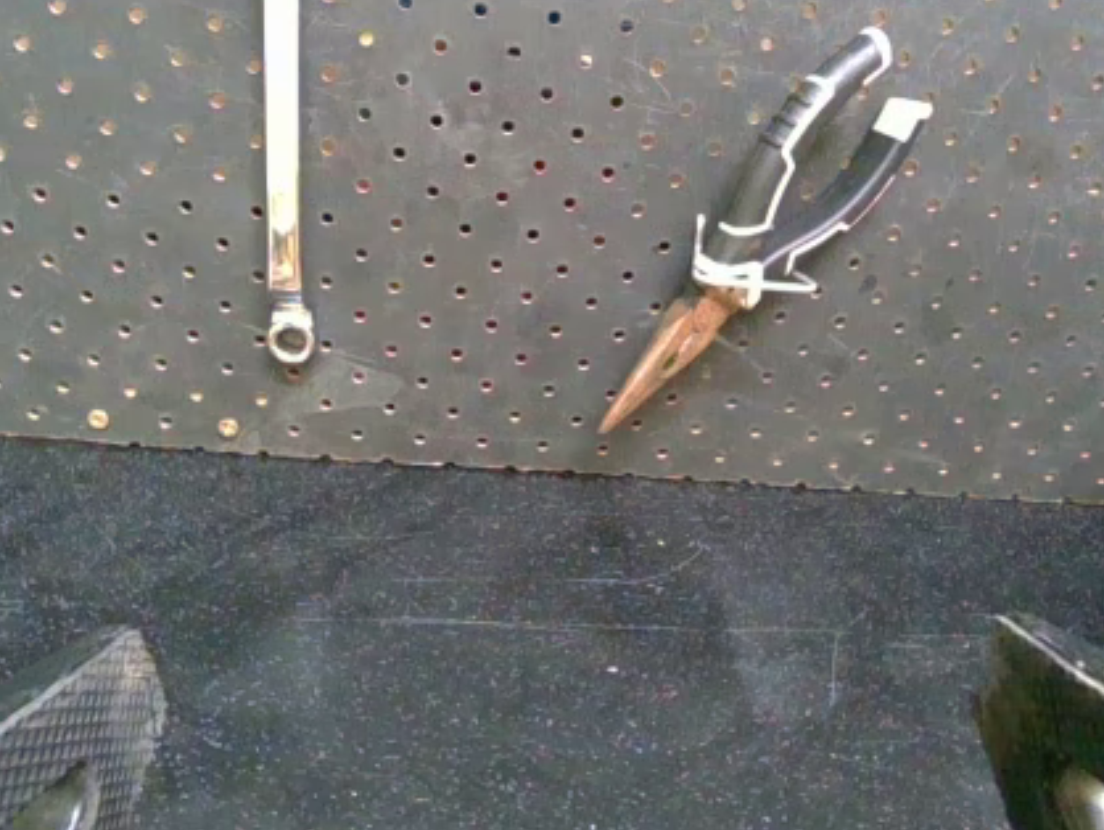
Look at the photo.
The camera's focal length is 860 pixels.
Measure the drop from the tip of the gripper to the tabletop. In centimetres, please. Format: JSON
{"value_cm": 16.2}

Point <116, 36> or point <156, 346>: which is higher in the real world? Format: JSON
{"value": "point <116, 36>"}

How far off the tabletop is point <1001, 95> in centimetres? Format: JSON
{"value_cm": 17.7}

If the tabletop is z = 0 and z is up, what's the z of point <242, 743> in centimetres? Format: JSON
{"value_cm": 0.0}

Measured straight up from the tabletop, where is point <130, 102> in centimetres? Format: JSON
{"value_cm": 14.2}

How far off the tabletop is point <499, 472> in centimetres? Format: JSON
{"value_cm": 0.0}

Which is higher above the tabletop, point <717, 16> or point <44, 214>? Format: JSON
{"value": "point <717, 16>"}

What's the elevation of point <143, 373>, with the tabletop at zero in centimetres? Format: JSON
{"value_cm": 3.5}

